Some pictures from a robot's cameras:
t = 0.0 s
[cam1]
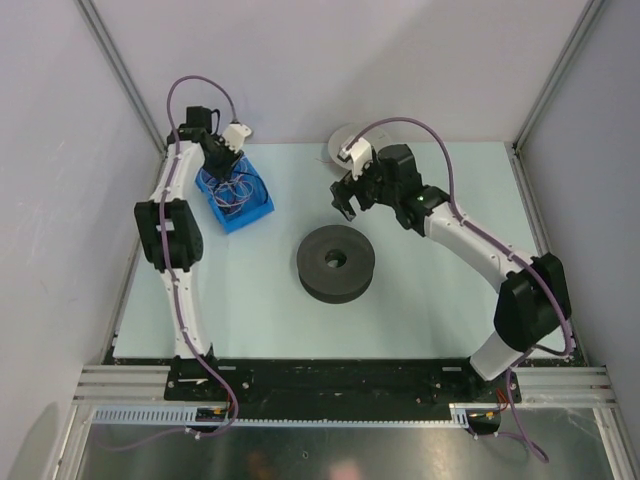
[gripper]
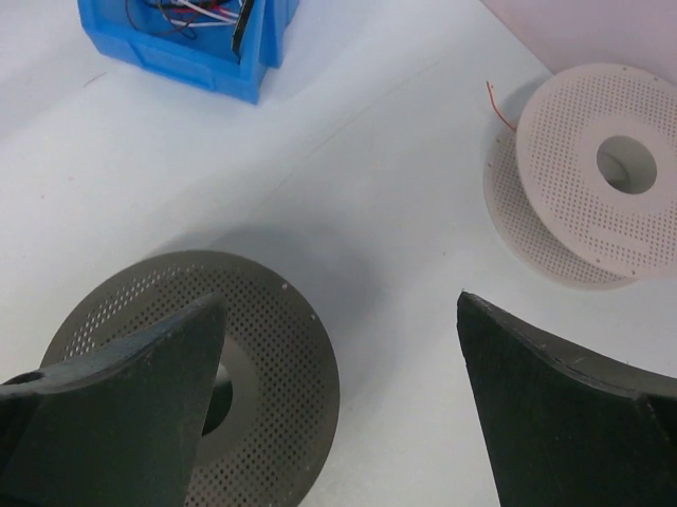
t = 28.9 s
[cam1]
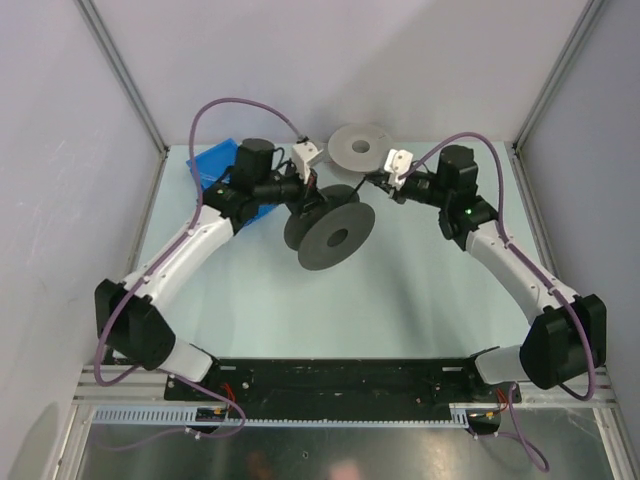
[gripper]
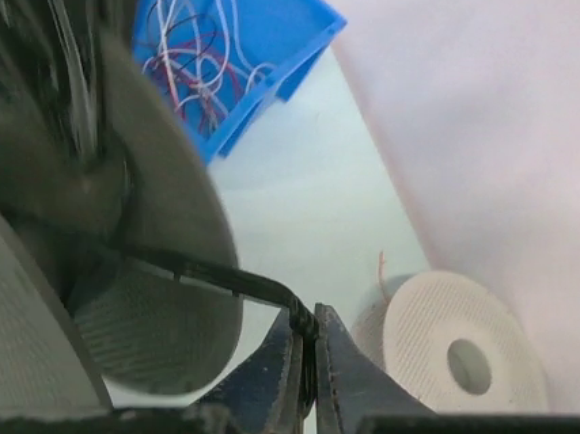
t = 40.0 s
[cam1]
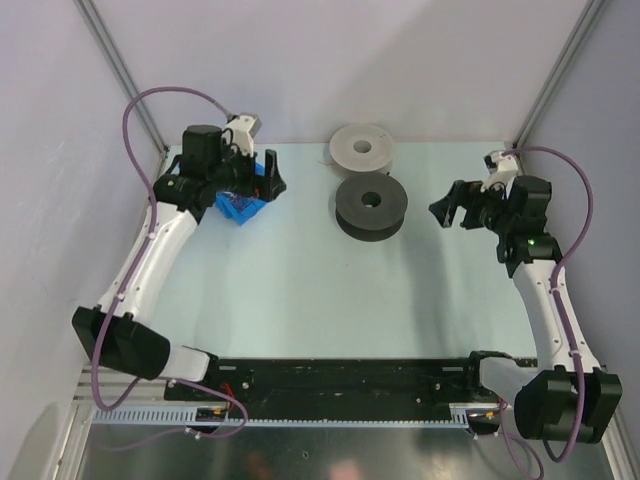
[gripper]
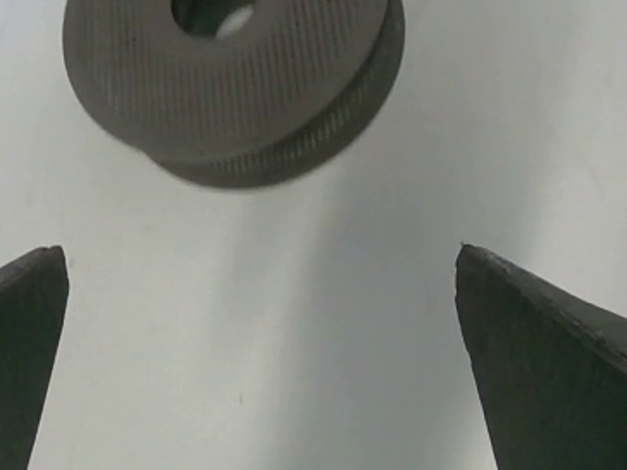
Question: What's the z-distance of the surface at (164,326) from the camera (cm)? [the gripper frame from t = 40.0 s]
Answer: 40.8

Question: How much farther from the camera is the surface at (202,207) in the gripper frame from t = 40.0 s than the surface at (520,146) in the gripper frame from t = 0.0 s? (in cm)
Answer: 7.3

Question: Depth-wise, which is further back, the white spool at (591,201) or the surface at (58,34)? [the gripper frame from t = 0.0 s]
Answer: surface at (58,34)

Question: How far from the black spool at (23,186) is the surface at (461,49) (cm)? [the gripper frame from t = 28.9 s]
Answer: 52.6

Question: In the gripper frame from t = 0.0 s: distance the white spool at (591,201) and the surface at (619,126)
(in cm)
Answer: 8.1

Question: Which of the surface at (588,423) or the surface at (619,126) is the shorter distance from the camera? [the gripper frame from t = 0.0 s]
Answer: surface at (588,423)

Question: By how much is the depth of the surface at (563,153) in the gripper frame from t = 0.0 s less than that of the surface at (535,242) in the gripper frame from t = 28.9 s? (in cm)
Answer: 18.3

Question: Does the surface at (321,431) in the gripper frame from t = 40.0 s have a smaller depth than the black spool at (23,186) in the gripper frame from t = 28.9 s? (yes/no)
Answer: No

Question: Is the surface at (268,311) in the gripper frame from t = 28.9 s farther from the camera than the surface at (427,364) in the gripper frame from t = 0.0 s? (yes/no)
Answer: Yes

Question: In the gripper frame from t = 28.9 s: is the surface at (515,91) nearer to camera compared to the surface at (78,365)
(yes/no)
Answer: No

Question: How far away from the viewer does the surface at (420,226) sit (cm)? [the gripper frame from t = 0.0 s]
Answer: 38.7

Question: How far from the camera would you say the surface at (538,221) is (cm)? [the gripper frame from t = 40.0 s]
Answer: 36.6

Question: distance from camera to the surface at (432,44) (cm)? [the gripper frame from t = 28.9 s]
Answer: 62.8

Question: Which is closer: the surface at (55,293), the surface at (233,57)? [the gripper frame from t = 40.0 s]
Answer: surface at (55,293)

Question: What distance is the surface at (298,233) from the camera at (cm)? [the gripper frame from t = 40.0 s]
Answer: 39.9

